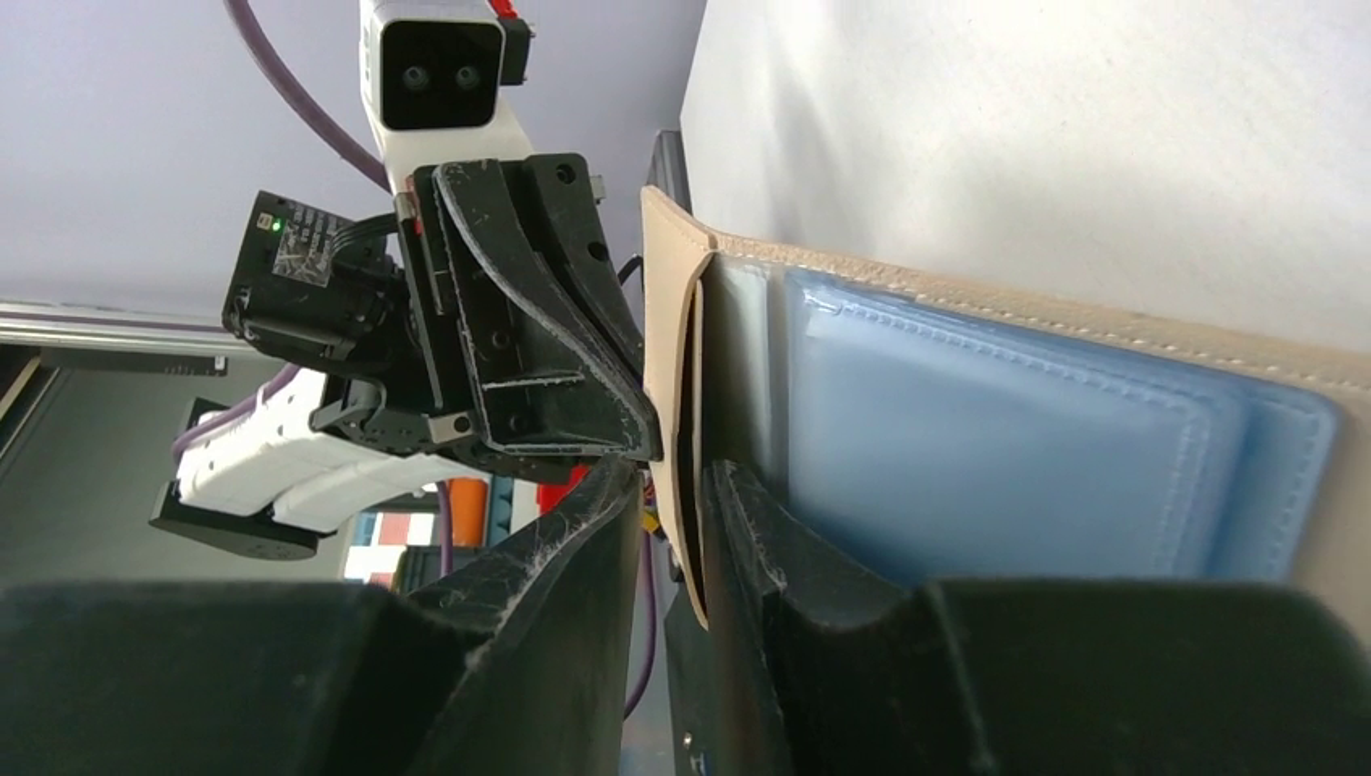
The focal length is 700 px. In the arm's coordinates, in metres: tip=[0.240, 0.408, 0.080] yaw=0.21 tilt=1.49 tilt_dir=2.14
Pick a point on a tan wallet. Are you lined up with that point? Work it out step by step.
Tan wallet: at (683, 243)
Where the gripper would land if lowered straight down: (692, 471)
Error right in the image: about 0.020 m
Error up in the image: about 0.043 m
Image right, in the arm's axes = (cos(yaw), sin(yaw)) = (cos(0.21), sin(0.21)) = (0.978, 0.208)
Image up, in the arm's axes = (-sin(yaw), cos(yaw)) = (-0.208, 0.978)
Move = error right * image right + error up * image up = 0.020 * (0.978, 0.208) + 0.043 * (-0.208, 0.978) = (0.011, 0.046) m
Target = tip + move = (0.240, 0.408) + (0.011, 0.046) = (0.251, 0.454) m
Distance to move = sqrt(0.011^2 + 0.046^2) = 0.047 m
Lined up (within 0.02 m)? 0.047 >= 0.02, so no
